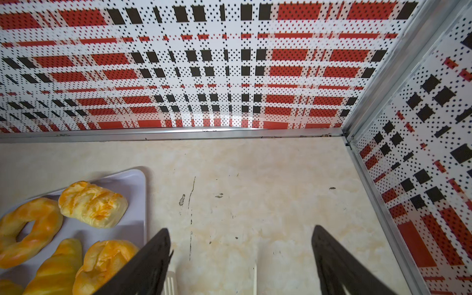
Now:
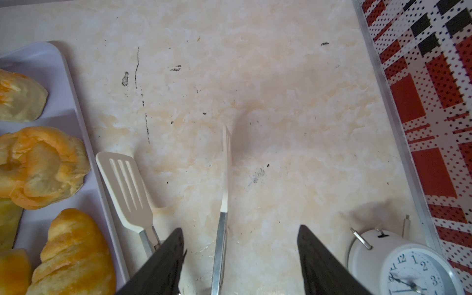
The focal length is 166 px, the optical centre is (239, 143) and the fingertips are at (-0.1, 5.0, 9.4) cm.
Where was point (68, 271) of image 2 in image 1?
out of view
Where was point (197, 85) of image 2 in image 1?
[233, 212]
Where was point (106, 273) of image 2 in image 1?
out of view
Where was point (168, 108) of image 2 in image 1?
[209, 228]
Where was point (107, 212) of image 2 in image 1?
out of view
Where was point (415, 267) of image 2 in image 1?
out of view
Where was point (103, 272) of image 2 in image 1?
out of view
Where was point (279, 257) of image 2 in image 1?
out of view
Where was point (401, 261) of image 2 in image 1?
out of view
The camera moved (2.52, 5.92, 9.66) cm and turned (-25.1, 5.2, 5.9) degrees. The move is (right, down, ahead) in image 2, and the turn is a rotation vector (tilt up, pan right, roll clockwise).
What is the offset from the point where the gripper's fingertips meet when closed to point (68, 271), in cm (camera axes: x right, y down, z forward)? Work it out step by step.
In image 1: out of view, so can't triangulate
Estimated depth ≈ 16.1 cm
Right of the camera ≈ -16.7 cm
Down from the camera ≈ 11.7 cm
From the fingertips = (right, down, depth) - fingertips = (-16.7, 11.7, 16.1) - (-0.1, 5.0, 9.4) = (-16.6, 6.7, 6.7) cm
If I closed now, would that point be between the fingertips? no
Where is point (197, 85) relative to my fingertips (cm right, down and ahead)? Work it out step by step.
In image 1: (233, 212)
Lens distortion: small, but non-square pixels can throw off triangulation
Estimated depth ≈ 24.3 cm
Right of the camera ≈ -6.1 cm
Down from the camera ≈ -8.0 cm
From the fingertips = (right, down, depth) - fingertips = (-6.1, -8.0, 24.3) - (-0.1, 5.0, 9.4) = (-6.0, -13.0, 14.9) cm
If I closed now, would that point be between the fingertips? no
